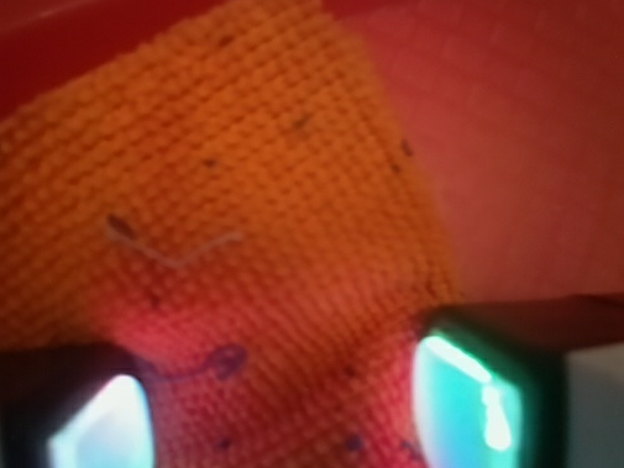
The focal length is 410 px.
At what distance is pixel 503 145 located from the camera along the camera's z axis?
0.091 meters

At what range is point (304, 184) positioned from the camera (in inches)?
3.15

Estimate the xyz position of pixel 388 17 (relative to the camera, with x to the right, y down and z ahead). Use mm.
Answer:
(17, -47, 87)

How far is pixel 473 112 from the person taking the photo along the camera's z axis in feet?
0.295

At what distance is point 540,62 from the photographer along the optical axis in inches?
3.64

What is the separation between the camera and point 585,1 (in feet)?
0.309

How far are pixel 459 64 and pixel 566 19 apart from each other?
0.103 feet

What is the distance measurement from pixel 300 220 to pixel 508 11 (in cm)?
6.8

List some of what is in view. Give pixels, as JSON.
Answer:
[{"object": "cloth", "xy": [213, 169]}]

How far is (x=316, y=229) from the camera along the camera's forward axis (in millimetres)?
80

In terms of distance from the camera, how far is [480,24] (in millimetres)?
90

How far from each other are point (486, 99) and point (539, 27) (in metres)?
0.023

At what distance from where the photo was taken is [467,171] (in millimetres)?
90

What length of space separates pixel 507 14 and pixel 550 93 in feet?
0.067

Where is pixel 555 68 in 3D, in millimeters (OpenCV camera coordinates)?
(56, -38, 93)
